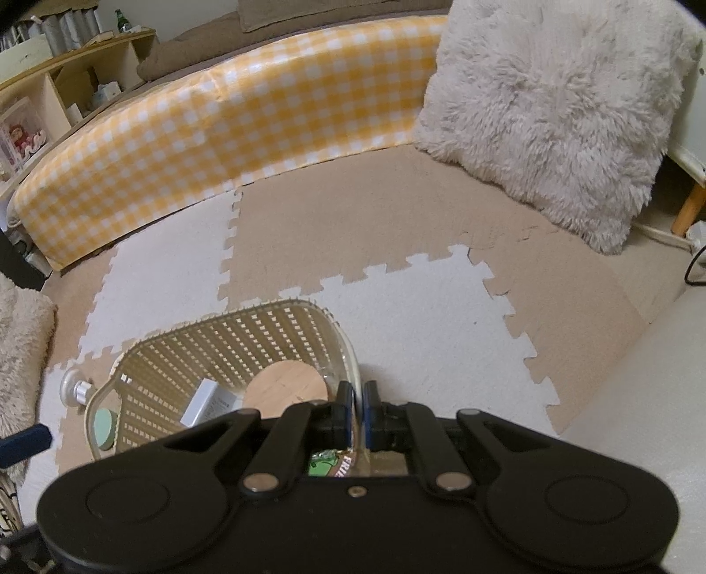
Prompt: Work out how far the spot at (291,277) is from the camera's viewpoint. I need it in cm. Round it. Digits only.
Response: 37

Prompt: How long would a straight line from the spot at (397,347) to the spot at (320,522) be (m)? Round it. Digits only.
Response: 0.25

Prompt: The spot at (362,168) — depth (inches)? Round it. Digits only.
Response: 19

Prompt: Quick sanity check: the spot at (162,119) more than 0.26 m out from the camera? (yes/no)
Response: yes

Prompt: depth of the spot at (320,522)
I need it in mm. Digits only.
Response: 45

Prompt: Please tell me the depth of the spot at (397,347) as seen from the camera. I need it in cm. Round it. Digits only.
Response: 29

